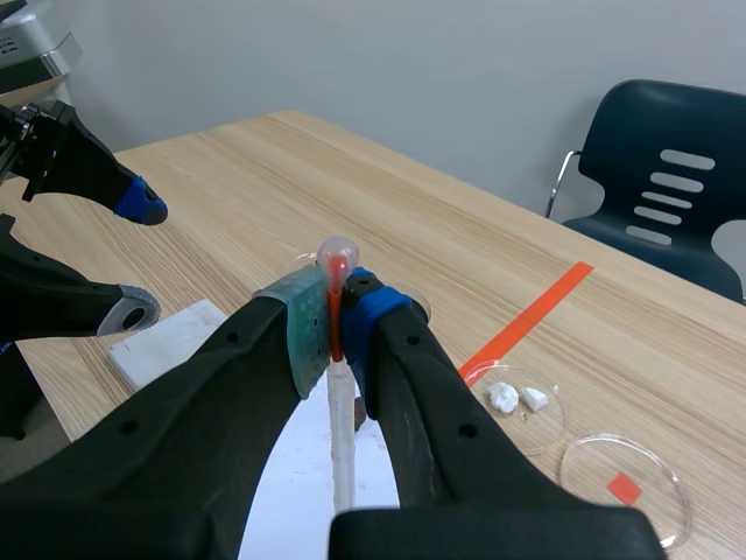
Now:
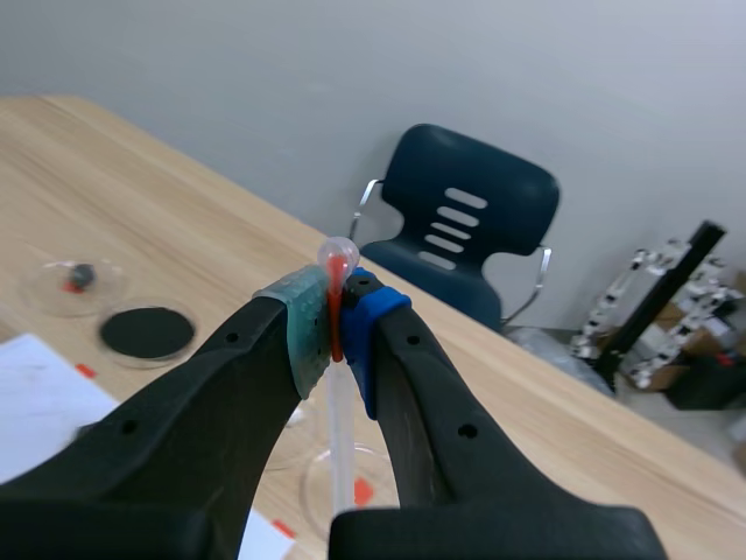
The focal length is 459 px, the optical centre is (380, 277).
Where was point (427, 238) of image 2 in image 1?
[636, 211]
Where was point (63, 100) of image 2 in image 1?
[284, 116]
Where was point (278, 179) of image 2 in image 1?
[465, 164]
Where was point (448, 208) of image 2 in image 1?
[663, 173]
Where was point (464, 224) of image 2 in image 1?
[685, 190]
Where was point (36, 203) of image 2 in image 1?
[279, 205]
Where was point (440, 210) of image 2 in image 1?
[653, 177]
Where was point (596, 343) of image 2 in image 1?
out of view
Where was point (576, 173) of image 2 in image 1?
out of view
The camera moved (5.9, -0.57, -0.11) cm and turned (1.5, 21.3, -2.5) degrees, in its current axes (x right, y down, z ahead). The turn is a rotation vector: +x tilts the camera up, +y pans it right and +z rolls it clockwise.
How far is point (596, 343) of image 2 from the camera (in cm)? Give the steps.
In image 1: out of view, so can't triangulate
Depth by eye ≈ 189.0 cm
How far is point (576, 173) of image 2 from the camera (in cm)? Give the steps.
In image 1: out of view, so can't triangulate
Depth by eye ≈ 141.7 cm
